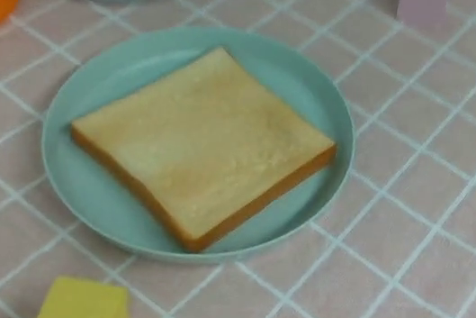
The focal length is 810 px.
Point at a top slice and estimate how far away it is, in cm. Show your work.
Position in the image: (205, 143)
Edge pixels: (131, 190), (272, 93)
Apparent span = sqrt((272 - 131)**2 + (190 - 93)**2) = 171 px
Physical span ~ 11.3 cm
Distance from the camera = focal length * physical span / apparent span = 810 * 11.3 / 171 = 53.5 cm
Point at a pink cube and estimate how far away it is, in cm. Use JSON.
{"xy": [421, 13], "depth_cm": 67.7}
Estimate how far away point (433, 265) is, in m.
0.509
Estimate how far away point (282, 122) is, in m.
0.527
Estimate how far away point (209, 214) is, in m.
0.461
